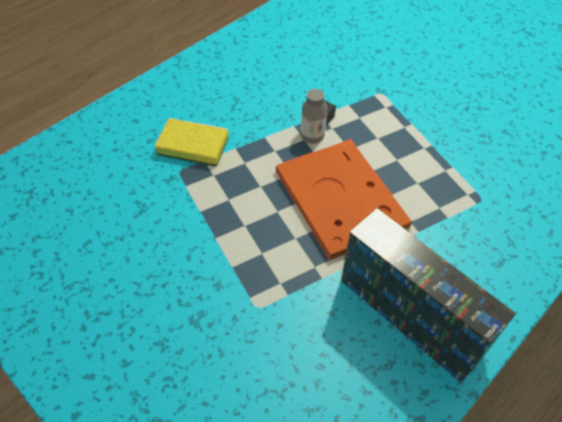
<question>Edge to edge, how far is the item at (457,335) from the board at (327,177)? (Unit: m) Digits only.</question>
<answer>0.020</answer>
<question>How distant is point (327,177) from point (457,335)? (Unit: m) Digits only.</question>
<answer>0.356</answer>
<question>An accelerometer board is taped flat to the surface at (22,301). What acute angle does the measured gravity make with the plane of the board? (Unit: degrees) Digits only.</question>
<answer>90</answer>
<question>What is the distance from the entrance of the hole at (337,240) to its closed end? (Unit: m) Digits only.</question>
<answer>0.004</answer>
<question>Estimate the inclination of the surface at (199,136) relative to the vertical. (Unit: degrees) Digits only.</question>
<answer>90</answer>
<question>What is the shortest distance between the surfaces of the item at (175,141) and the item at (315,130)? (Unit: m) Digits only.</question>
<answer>0.130</answer>
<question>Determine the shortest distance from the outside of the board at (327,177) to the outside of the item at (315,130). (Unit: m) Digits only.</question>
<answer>0.029</answer>
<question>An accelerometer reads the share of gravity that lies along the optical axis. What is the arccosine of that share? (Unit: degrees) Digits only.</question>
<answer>37</answer>
